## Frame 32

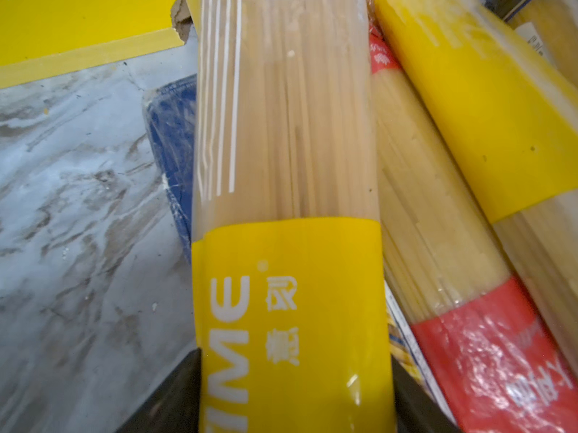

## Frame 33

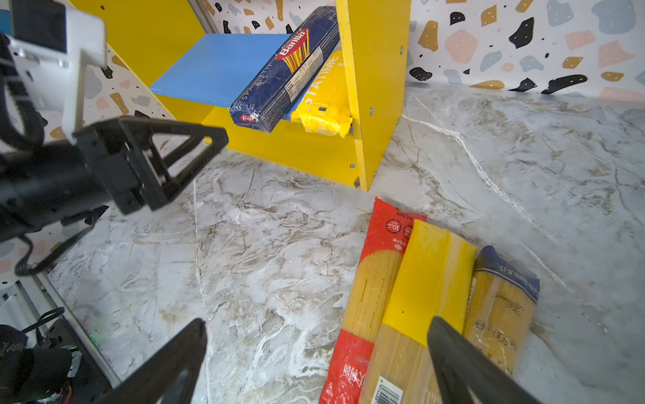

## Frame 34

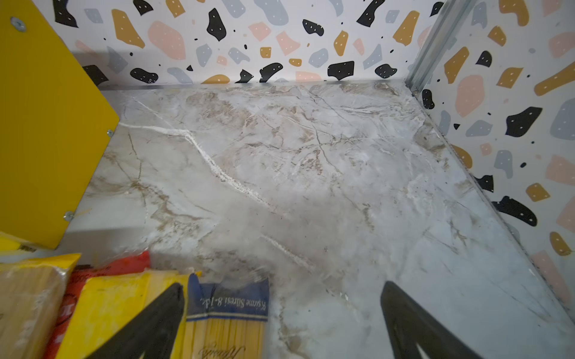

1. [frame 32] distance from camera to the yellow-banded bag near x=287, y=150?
0.081 m
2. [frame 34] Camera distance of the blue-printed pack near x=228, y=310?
0.162 m
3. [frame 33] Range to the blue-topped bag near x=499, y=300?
0.252 m
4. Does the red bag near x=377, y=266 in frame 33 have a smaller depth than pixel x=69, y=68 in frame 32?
no
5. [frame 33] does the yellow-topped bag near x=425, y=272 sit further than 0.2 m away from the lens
yes
